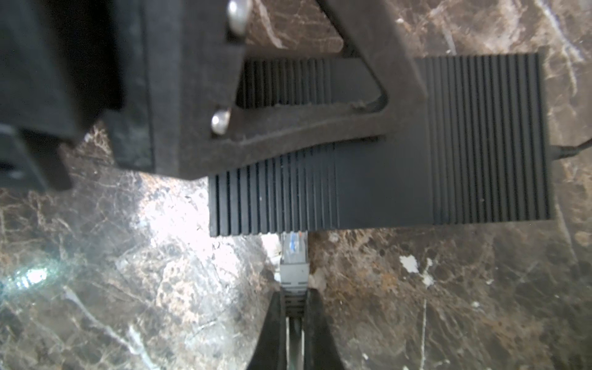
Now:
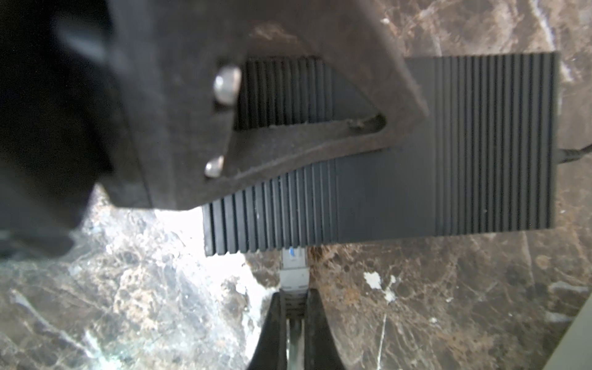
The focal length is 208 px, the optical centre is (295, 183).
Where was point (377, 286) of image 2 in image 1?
[414, 270]
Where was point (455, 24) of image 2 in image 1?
[464, 19]
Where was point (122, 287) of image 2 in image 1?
[165, 279]
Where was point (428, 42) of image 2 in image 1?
[440, 36]
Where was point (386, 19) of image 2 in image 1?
[400, 19]
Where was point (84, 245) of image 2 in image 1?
[131, 239]
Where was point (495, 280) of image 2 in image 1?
[535, 259]
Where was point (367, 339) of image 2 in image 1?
[409, 327]
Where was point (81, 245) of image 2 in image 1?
[128, 239]
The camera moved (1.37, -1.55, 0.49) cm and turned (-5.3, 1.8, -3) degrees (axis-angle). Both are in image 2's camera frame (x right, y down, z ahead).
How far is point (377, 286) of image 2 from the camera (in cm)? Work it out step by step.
Same point in image 1: (414, 270)
Lens distortion: small, but non-square pixels can throw off triangulation
Depth ≈ 11.0 cm
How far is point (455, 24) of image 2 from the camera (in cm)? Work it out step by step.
Same point in image 1: (464, 19)
Lens distortion: small, but non-square pixels can throw off triangulation
Depth ≈ 10.4 cm
